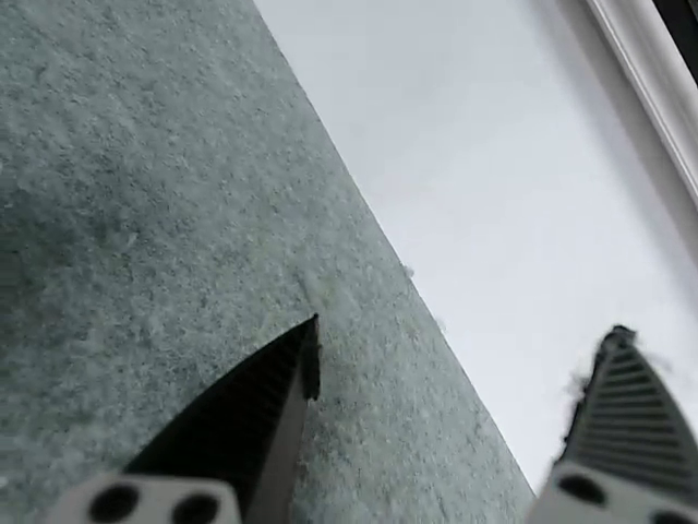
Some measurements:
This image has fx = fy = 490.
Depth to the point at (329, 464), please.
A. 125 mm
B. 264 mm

B.

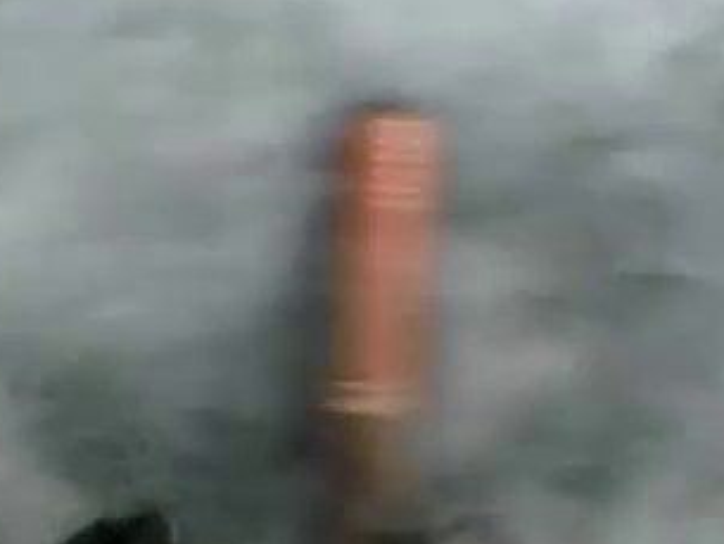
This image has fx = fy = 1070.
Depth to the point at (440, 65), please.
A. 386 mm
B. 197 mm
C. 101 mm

C.

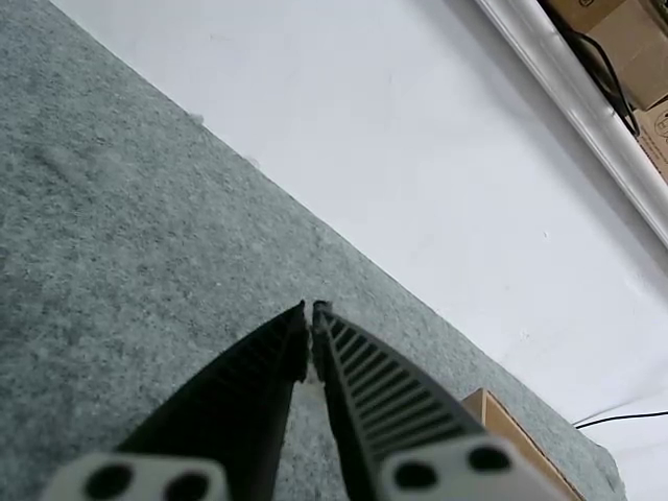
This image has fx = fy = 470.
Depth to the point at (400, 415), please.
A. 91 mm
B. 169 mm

A.

